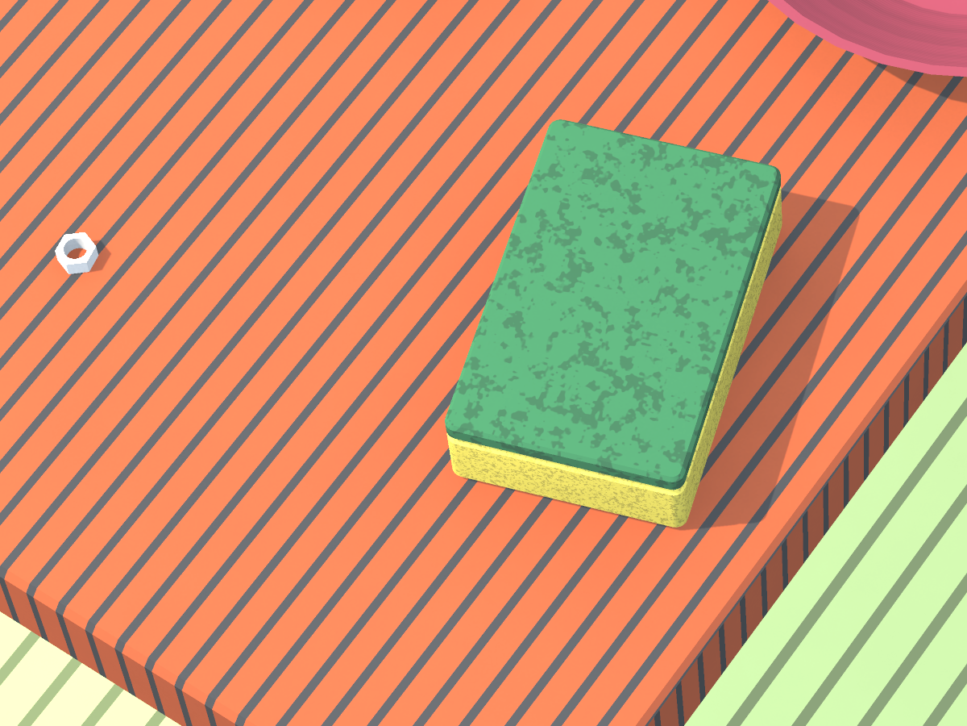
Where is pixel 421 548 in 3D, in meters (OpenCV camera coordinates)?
(-0.016, 0.048, 1.139)

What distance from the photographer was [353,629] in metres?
1.13

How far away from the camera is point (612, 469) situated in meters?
1.12

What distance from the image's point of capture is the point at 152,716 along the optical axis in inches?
79.86

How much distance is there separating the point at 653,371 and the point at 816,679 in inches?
35.52

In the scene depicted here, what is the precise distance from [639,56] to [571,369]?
118 millimetres

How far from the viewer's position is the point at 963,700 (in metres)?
2.00

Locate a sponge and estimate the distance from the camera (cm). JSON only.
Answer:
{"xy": [616, 323], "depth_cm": 113.7}

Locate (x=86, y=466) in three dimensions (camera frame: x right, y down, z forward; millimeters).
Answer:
(-104, 27, 1158)

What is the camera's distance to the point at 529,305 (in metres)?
1.14

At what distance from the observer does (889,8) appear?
1204mm

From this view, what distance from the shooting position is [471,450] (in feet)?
3.71

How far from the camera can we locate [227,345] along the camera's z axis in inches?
46.22

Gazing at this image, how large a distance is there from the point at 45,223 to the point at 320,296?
0.08 m

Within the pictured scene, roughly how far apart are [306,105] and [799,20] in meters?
0.14
